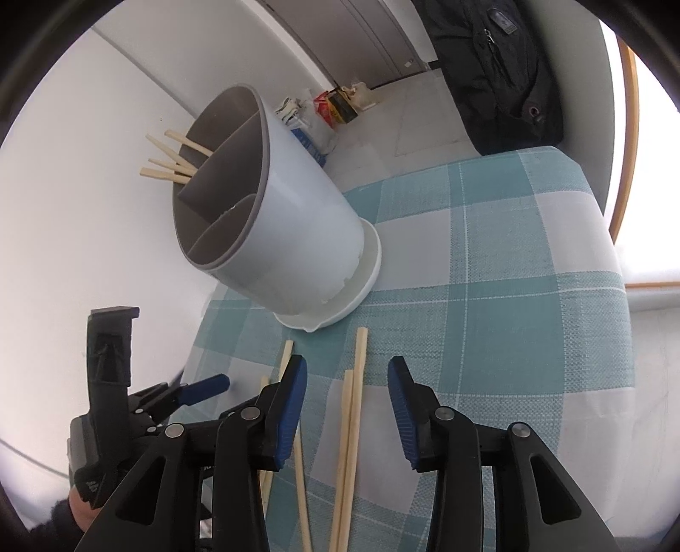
How far away from the viewer does the spot at 157,459 sit, in centimetres?
4.9 cm
I want to know how far the spot at 272,486 is from the camera. In centimetres, please.
17.4 cm
Say how far the spot at 427,164 is from the spot at 327,280. In centimetres, please.
91.0 cm
farther from camera: the spot at 541,215 than the spot at 299,85? Answer yes or no.
no
Work out how far the spot at 157,459 is from the spot at 541,215. In centimetres, please.
26.7 cm
What's the distance to the spot at 327,280 from the camera position, in centimetres?
21.5 cm
In this image, which is closer: the spot at 488,225 or the spot at 427,164?
the spot at 488,225
